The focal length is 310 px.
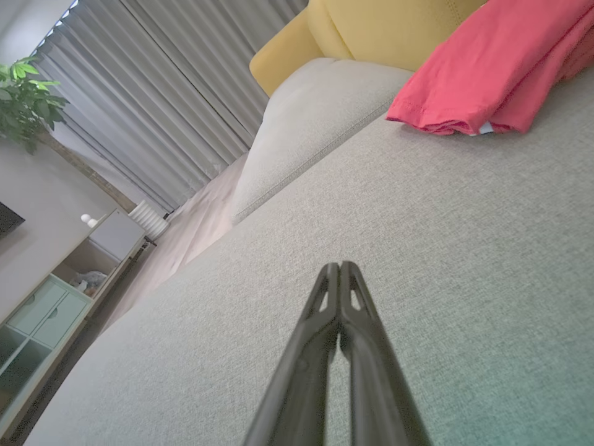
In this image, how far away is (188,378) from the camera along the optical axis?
0.258m

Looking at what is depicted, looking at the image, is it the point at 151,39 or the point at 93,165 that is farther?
the point at 93,165

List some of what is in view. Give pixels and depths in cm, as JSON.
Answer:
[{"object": "cabinet", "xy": [33, 334], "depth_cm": 189.6}, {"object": "garment", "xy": [497, 69], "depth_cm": 20.2}, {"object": "potted plant", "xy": [15, 100], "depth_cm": 279.8}]

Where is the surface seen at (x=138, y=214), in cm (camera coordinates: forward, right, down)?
(334.9, -161.5, -7.7)

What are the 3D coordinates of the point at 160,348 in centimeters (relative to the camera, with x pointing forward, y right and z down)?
(33.2, -14.4, 13.3)

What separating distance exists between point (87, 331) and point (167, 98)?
2.497 meters

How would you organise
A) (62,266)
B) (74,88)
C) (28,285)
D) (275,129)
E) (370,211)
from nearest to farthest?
(370,211), (275,129), (28,285), (62,266), (74,88)

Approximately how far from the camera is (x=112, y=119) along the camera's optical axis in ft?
12.203

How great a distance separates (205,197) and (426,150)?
10.771 ft

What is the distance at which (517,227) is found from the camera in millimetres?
152

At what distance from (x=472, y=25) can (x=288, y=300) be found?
273 millimetres

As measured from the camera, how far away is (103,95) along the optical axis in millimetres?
3603

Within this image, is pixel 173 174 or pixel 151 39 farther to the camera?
pixel 173 174

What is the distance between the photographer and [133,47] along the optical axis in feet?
11.137

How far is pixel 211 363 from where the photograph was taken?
0.248 metres

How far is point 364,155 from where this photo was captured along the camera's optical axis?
0.337 meters

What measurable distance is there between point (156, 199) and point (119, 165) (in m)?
0.547

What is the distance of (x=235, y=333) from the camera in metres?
0.254
